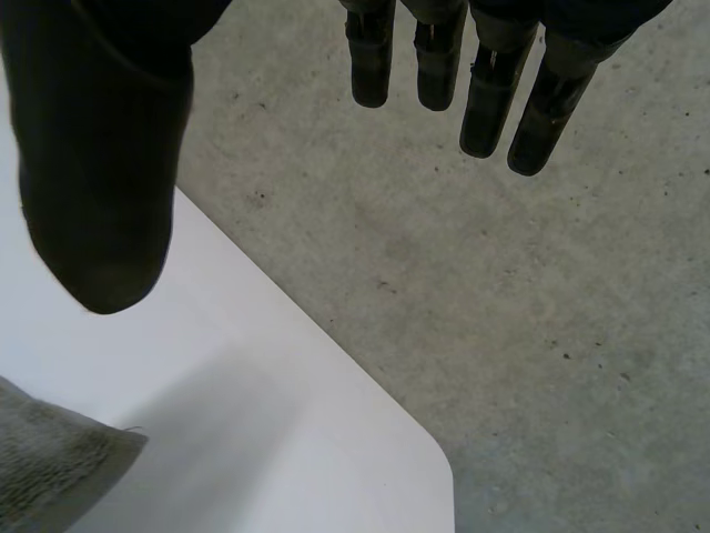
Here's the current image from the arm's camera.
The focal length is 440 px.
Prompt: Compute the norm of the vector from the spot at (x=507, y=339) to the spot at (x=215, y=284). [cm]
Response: I get 37.3 centimetres.

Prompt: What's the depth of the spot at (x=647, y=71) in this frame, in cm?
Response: Roughly 47.8 centimetres.

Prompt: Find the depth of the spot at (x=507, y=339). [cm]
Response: The depth is 57.0 centimetres.

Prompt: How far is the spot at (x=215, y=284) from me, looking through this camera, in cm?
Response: I'd say 50.3 centimetres.

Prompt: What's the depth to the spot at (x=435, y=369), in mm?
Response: Around 598 millimetres.

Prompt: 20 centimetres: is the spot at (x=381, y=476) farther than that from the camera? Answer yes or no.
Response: yes

